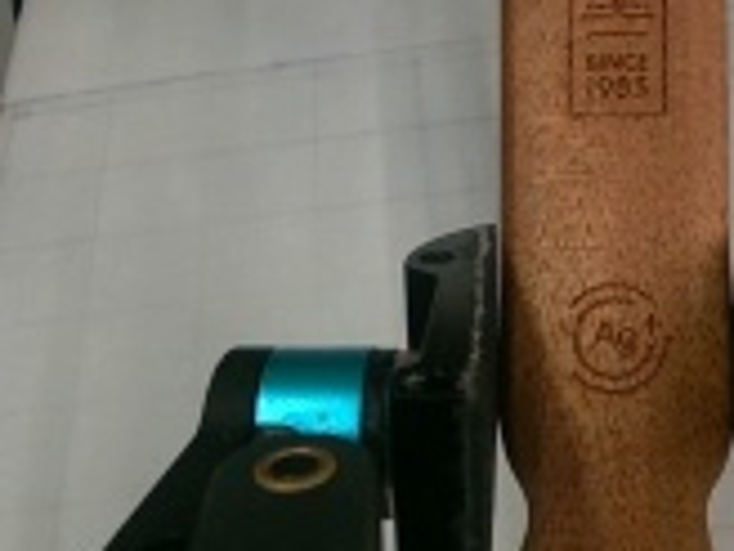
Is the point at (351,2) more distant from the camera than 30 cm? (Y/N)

N

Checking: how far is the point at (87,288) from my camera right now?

0.210 m

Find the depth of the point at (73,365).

0.200 m

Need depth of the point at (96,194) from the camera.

0.224 m

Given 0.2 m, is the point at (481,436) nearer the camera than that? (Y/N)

Y

